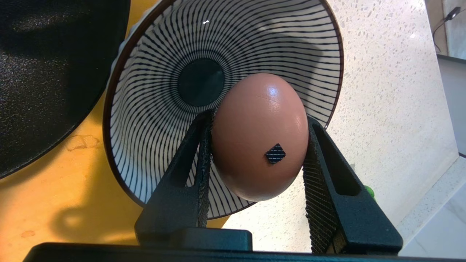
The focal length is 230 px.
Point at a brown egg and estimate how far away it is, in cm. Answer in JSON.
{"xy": [261, 120], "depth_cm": 9.1}
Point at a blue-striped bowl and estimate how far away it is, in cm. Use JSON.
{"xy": [201, 43], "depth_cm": 11.8}
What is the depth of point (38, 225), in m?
0.141
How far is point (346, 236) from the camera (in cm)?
6.5
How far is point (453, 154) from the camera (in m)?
0.575
